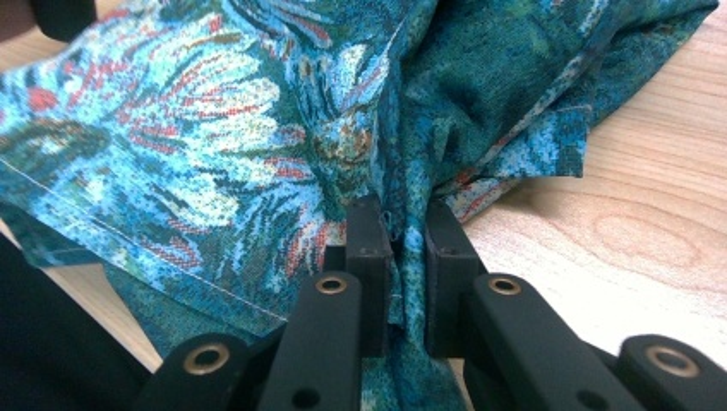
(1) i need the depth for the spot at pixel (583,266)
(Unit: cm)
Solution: Roughly 13.1 cm.
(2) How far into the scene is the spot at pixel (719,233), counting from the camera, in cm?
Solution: Roughly 12.6 cm.
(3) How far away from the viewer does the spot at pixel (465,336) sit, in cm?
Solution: Roughly 7.6 cm.
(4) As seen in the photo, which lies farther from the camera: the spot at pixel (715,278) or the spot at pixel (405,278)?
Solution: The spot at pixel (715,278).
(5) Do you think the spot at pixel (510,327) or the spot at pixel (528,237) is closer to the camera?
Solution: The spot at pixel (510,327).
